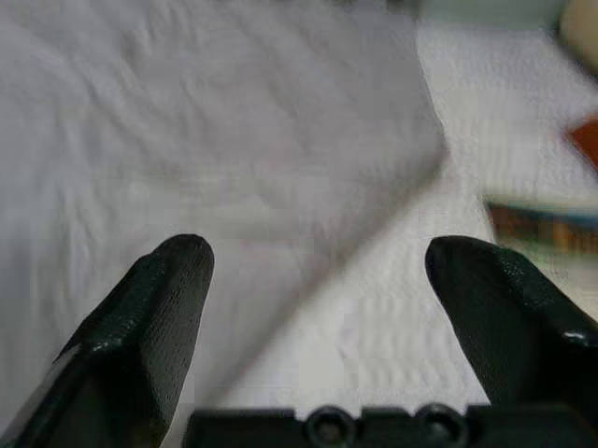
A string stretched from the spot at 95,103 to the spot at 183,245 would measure 19.2 in.
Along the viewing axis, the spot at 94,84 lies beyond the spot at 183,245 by 16.8 in.
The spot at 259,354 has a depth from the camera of 12.5 in.
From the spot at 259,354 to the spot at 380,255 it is 6.3 in.
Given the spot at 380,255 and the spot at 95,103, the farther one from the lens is the spot at 95,103.
